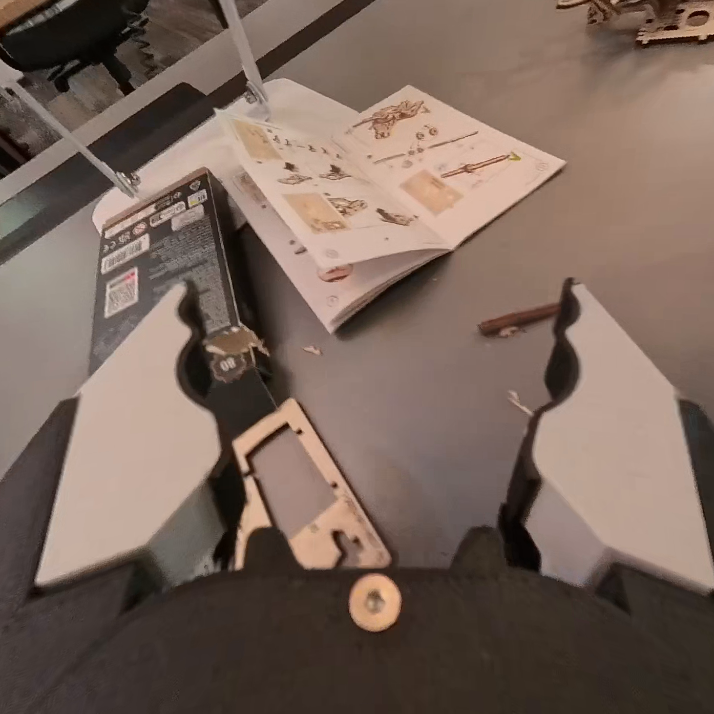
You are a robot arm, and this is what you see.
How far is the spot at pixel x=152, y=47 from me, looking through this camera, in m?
2.53 m or so.
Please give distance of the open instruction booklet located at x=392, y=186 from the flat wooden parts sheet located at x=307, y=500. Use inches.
Looks like 8 in.
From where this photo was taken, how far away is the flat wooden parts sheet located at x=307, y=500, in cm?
20 cm.
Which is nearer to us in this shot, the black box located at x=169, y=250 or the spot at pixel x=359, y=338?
The spot at pixel x=359, y=338 is closer.
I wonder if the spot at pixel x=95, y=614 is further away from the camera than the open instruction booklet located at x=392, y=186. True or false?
False
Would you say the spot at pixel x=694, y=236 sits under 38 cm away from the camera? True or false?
True
